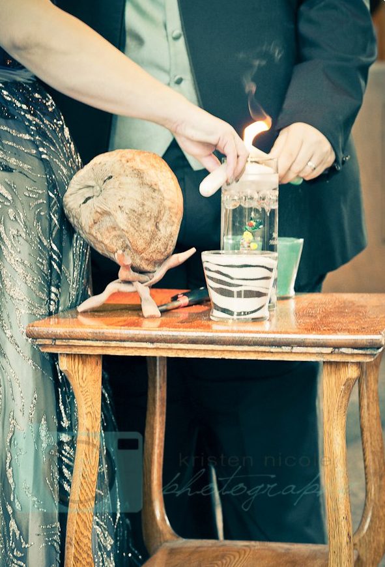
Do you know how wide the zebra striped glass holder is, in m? 0.08 m wide.
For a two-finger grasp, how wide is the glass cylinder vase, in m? Probably around 0.07 m.
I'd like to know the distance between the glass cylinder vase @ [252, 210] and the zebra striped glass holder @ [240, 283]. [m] Around 0.19 m, point to point.
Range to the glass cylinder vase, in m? Around 1.62 m.
